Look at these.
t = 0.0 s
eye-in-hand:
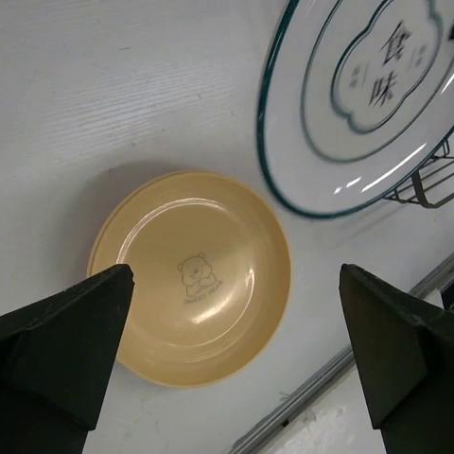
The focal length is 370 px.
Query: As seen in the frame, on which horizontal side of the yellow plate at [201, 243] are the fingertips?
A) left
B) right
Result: B) right
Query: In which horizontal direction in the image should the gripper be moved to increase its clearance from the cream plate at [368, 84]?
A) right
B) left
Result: B) left
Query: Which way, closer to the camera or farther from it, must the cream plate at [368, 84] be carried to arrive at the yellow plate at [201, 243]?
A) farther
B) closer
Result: A) farther
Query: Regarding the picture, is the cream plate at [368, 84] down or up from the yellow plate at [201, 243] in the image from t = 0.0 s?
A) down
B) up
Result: B) up
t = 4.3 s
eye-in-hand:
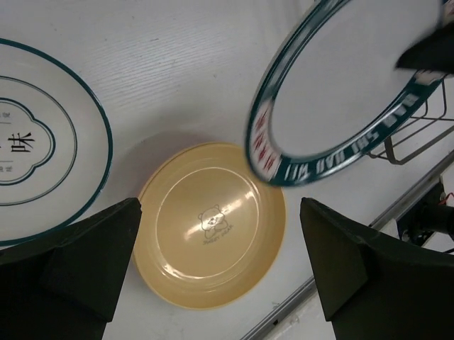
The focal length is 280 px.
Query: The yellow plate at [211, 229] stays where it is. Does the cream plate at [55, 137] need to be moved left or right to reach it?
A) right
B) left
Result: A) right
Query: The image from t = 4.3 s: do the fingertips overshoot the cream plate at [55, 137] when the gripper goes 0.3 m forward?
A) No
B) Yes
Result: B) Yes
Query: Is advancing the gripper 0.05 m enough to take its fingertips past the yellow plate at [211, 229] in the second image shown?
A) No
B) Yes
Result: A) No
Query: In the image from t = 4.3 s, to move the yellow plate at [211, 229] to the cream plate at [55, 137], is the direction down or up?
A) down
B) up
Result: B) up
